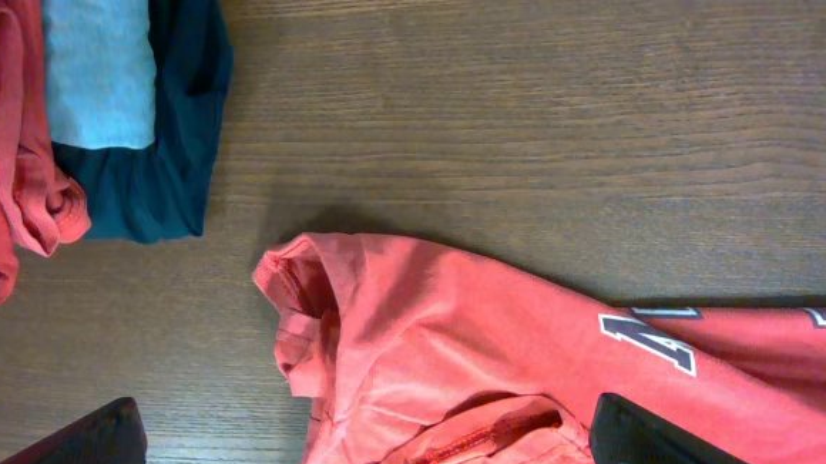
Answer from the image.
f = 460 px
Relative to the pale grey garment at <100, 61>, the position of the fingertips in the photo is lower.
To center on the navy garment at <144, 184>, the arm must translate left.
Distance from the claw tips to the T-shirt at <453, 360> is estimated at 0.159 m.
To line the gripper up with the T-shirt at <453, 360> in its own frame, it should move 0.044 m right and 0.085 m down.
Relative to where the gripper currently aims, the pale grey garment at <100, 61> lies 0.119 m left and 0.061 m up.
